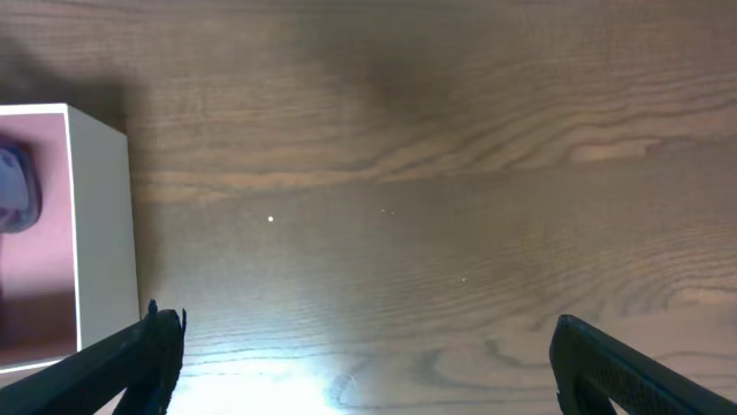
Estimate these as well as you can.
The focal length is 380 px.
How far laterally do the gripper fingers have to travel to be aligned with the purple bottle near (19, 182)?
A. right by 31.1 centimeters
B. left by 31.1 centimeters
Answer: B. left by 31.1 centimeters
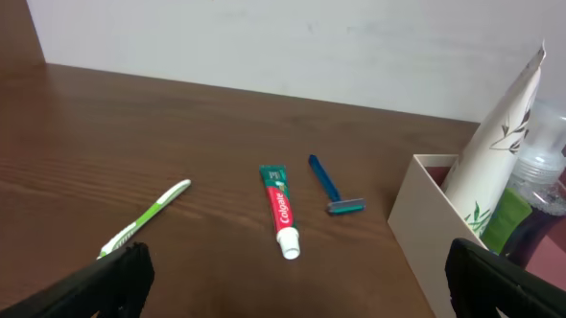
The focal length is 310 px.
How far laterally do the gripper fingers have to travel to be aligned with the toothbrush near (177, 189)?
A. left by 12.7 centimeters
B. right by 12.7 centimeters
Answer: A. left by 12.7 centimeters
